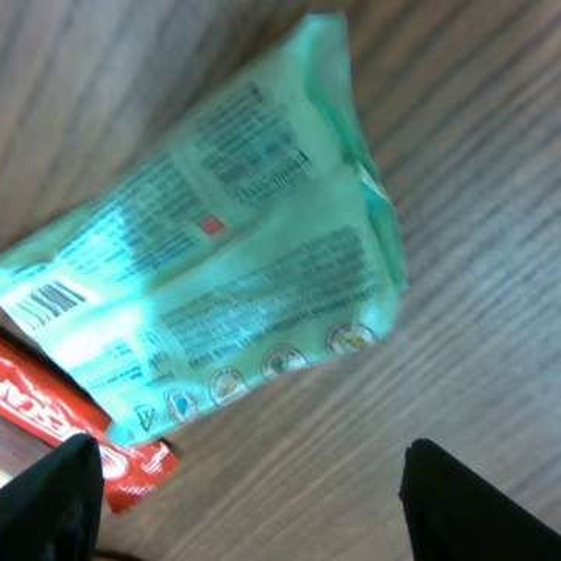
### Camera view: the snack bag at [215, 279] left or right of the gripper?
Left

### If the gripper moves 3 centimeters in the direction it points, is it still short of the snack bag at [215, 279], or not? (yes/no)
Yes

